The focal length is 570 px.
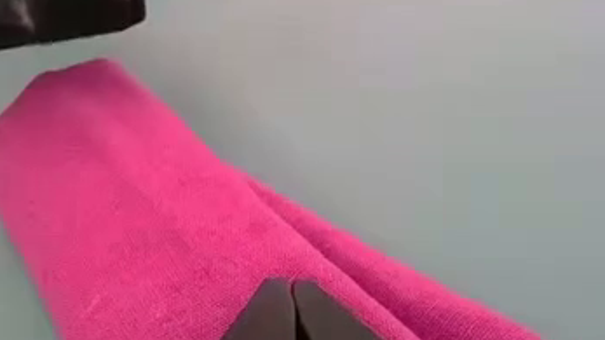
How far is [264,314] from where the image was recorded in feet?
0.283

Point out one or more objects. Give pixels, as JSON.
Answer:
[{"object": "pink fabric", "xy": [133, 225]}]

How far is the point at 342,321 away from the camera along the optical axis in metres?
0.085

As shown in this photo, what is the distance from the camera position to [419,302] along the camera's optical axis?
0.446 ft

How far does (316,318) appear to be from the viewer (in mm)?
86

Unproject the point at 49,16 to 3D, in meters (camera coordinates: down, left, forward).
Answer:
(-0.047, 0.077, 0.166)

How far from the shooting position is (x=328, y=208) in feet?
0.589

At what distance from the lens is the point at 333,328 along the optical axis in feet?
0.269

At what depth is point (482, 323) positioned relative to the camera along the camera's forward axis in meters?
0.132

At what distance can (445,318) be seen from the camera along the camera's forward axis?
0.435ft
